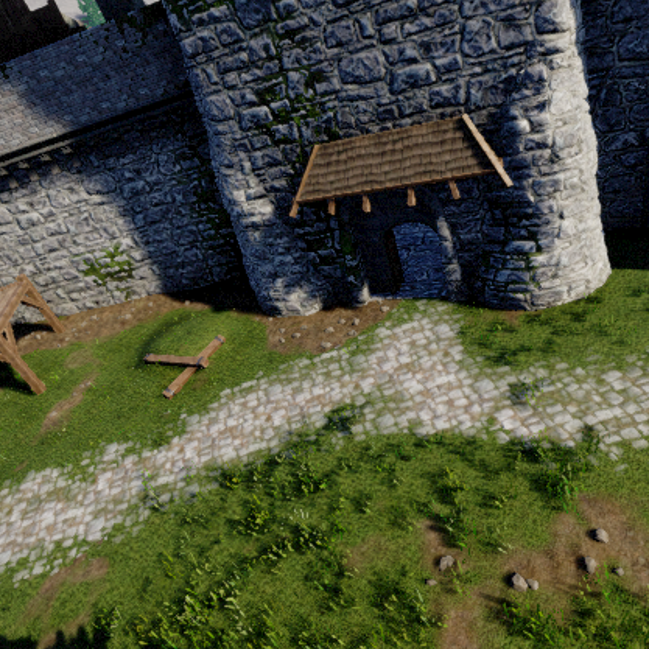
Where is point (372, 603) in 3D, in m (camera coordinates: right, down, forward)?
(0.92, 5.47, 9.82)

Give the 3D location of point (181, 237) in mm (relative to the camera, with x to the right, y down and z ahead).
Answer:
(-5981, -3596, 20336)

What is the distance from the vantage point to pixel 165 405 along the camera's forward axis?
16.5 metres

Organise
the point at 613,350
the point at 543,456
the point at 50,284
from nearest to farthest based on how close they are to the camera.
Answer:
1. the point at 543,456
2. the point at 613,350
3. the point at 50,284

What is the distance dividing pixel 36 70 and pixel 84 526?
14631 millimetres

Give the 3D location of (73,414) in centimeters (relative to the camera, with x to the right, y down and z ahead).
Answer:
(-901, 324, 1738)

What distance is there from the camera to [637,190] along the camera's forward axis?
1627 centimetres

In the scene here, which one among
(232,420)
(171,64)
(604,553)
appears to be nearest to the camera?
(604,553)

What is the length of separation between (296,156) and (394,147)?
311 centimetres

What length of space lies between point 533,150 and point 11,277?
849 inches

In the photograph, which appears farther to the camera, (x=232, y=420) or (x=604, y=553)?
(x=232, y=420)

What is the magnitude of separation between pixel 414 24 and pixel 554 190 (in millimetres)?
5485

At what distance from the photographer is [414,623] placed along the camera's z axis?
9.35 metres

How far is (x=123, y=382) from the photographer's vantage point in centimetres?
1829

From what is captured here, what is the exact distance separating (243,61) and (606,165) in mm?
11517

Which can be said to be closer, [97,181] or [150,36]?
[150,36]

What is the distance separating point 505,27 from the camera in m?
11.7

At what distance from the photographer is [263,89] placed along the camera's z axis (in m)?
14.1

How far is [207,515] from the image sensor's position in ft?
41.0

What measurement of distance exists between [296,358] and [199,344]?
13.4 ft

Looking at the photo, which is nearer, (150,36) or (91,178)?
(150,36)

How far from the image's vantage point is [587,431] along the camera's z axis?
11540 mm

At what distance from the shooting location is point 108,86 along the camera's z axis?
1641cm
